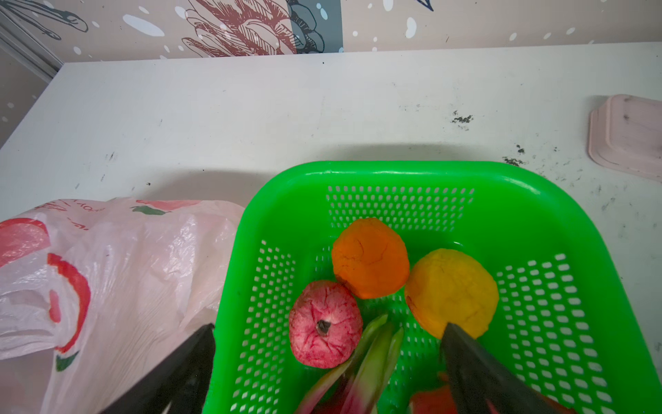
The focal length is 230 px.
<question>How much should the end effector move right or left, up or down, and forward or back to get to the green basket located at [394, 171], in metres? Leave out the unit. Positive means right and down and forward.</question>
<answer>[+0.057, -0.021, +0.125]</answer>
<question>Exercise: find the lateral displacement from the fingertips to the pink plastic bag located at [125, 273]. Use metres. Leave out the unit. Positive means right.</question>
<answer>-0.131</answer>
<question>Is the bumpy pink-red fruit located at [324, 324] positioned less than 0.19 m from the arm's fingertips? Yes or no?</question>
<answer>yes</answer>
<question>how far forward along the tool axis is the pink plastic bag located at [125, 273] relative to the finger tips
Use metres. Leave out the unit.</question>
<answer>0.055</answer>
